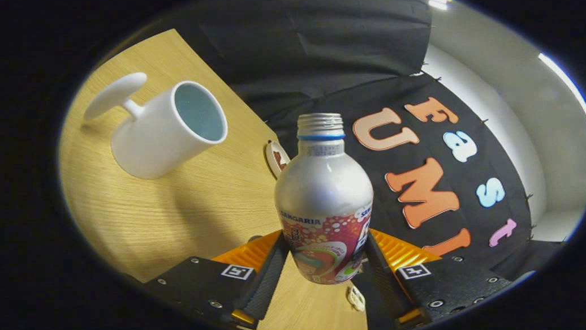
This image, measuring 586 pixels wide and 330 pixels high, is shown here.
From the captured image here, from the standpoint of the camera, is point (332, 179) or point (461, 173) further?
point (461, 173)

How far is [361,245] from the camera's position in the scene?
0.112 m

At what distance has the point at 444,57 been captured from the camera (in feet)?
3.243

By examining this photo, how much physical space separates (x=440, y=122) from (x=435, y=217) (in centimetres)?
57.8

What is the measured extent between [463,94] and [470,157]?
770 mm

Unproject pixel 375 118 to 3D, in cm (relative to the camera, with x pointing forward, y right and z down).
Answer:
(86.0, 42.0, -27.9)

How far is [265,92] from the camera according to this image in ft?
2.748

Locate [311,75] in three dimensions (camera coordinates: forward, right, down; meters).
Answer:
(0.803, 0.073, -0.503)

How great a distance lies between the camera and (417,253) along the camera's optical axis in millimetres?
82

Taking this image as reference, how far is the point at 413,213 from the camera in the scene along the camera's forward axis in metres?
0.656

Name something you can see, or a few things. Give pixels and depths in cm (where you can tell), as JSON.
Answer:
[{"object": "table", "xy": [180, 205], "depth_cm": 19.4}, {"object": "cup", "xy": [166, 129]}, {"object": "bottle", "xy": [323, 205], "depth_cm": 9.5}]

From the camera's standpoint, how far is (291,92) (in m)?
0.869

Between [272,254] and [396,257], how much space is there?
0.249 ft

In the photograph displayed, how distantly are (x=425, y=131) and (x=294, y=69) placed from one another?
73.7 centimetres

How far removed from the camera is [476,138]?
2.069 ft

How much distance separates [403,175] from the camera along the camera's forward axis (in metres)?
0.729

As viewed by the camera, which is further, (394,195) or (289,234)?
(394,195)

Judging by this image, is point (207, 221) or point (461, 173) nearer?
point (207, 221)
